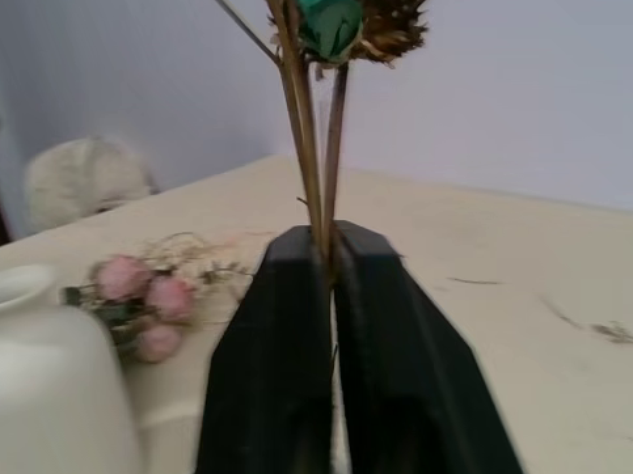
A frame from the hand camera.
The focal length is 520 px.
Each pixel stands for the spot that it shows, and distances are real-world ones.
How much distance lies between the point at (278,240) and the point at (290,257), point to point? That's roughly 0.8 centimetres.
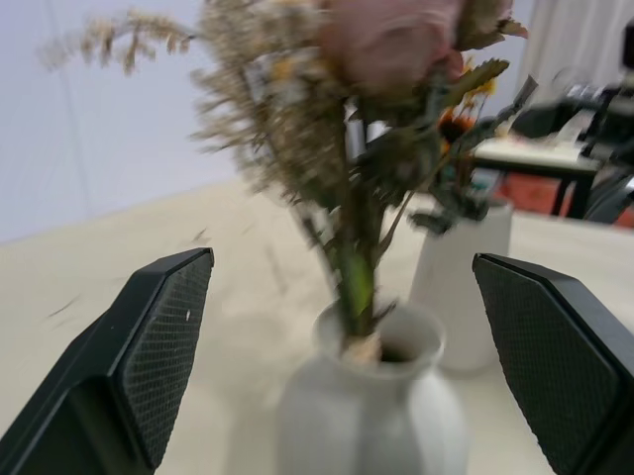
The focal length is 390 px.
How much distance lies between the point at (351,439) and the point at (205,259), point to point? That's roughly 9.5 centimetres.
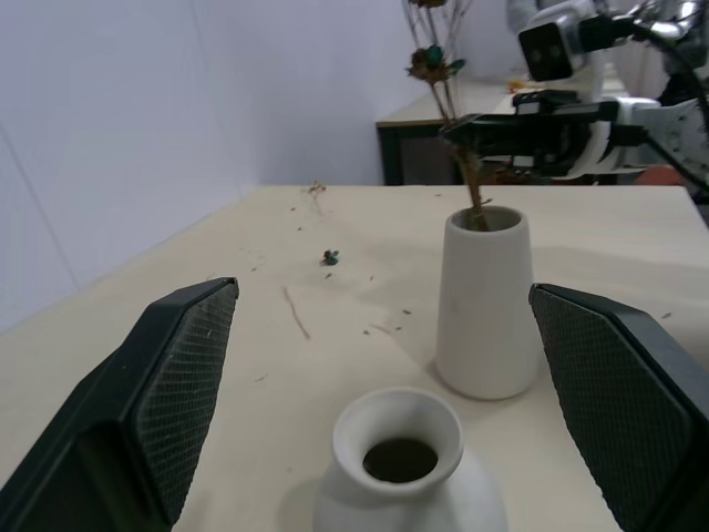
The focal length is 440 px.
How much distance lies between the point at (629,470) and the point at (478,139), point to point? That's roughly 24.8 centimetres.
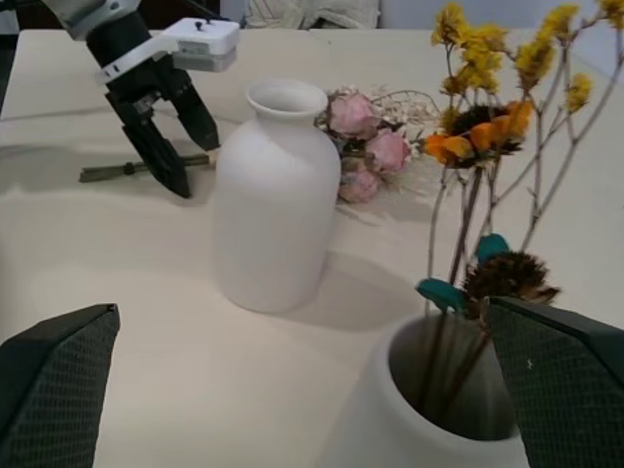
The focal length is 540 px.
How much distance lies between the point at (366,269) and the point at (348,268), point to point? That's roughly 1.3 centimetres.
